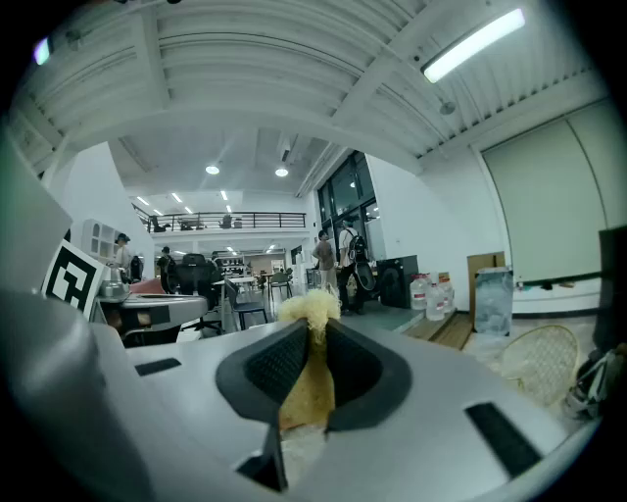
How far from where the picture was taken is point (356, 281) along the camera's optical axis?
2.30m

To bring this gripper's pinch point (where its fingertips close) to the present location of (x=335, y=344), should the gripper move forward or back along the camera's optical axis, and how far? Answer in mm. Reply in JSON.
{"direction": "back", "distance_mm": 21}

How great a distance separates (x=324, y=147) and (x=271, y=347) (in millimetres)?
5383

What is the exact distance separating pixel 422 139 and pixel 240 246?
650.9cm

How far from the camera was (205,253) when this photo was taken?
5.11 m

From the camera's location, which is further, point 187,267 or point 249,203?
point 249,203

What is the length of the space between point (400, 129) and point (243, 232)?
574.6 centimetres

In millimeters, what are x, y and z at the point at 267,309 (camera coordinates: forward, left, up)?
(2955, 1031, -1290)

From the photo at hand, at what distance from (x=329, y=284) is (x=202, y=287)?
7.700 ft

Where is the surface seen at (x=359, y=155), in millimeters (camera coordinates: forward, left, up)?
(3868, -1270, 2777)

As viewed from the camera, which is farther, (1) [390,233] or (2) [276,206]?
(2) [276,206]

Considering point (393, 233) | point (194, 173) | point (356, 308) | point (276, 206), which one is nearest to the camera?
point (356, 308)

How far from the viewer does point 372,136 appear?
1613 mm

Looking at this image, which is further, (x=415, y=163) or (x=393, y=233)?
(x=393, y=233)

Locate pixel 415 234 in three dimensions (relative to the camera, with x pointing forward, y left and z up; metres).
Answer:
(2.445, -1.854, 0.266)

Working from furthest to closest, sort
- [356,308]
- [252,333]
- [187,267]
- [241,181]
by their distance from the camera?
[241,181] > [356,308] > [187,267] > [252,333]

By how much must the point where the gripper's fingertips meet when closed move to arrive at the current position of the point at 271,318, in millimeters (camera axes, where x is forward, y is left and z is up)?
(2341, 785, -1183)

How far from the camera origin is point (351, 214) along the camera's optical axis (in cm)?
443.8

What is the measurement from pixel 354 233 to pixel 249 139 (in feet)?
13.85

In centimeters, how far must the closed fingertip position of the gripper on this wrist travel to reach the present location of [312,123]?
175.4

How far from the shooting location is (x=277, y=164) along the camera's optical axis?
4832mm

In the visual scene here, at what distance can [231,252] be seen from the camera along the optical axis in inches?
222.07

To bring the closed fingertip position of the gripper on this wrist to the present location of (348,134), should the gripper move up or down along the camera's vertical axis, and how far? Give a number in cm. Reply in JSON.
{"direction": "up", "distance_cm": 136.0}

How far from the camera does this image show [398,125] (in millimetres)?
1428

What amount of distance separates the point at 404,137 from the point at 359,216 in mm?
2570

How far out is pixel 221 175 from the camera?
4.72m

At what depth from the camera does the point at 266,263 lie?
600.7 centimetres
